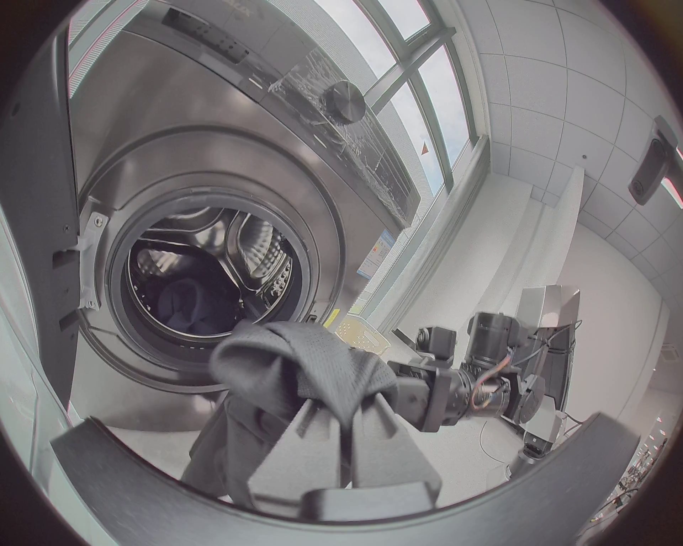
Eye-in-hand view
Operator: What's the z-distance of the drum near [264, 249] from the camera?
Robot: about 22.0 inches
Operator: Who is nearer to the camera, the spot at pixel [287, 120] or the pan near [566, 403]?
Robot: not found
Operator: Am I right that the spot at pixel [203, 373] is closer to the camera than the spot at pixel [328, 155], or not? (Y/N)
Robot: N
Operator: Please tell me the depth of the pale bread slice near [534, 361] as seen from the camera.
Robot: not in this picture
Operator: At which pixel can you see a washer, and how far away, in inches?
Robot: [212, 155], 6.1 inches
Operator: Is the spot at pixel [329, 214] further back in the scene than the spot at pixel [421, 308]? (Y/N)
Robot: N
